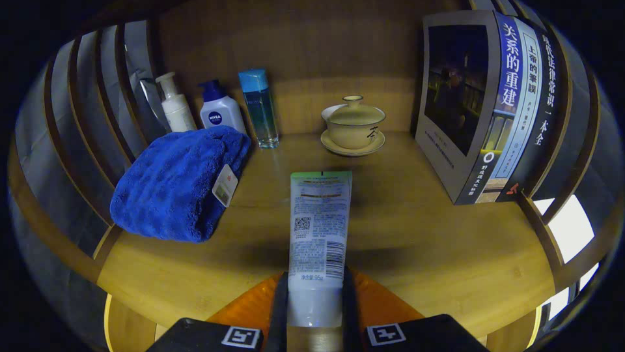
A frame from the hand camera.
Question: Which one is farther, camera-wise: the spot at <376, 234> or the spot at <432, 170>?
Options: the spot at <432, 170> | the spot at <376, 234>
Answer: the spot at <432, 170>

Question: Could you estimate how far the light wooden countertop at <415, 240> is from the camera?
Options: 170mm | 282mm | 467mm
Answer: 170mm

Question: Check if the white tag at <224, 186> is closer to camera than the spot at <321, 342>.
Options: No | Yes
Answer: No

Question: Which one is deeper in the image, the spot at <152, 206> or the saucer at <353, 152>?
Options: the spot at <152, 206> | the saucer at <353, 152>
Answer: the saucer at <353, 152>

